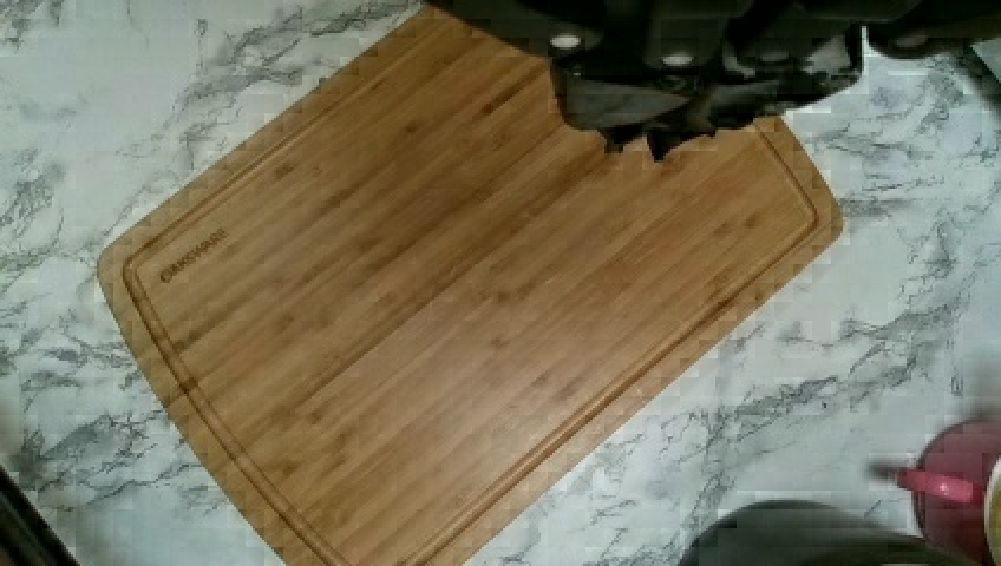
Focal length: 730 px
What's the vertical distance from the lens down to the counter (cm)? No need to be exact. Approx. 47 centimeters
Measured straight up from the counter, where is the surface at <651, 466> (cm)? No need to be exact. Approx. 0 centimeters
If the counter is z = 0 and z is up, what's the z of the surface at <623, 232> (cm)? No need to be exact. Approx. 2 centimeters
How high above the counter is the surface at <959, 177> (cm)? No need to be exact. Approx. 0 centimeters
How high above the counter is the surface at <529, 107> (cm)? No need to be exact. Approx. 2 centimeters
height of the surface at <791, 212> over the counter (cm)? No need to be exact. Approx. 2 centimeters
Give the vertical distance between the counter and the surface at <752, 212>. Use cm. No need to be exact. Approx. 2 centimeters
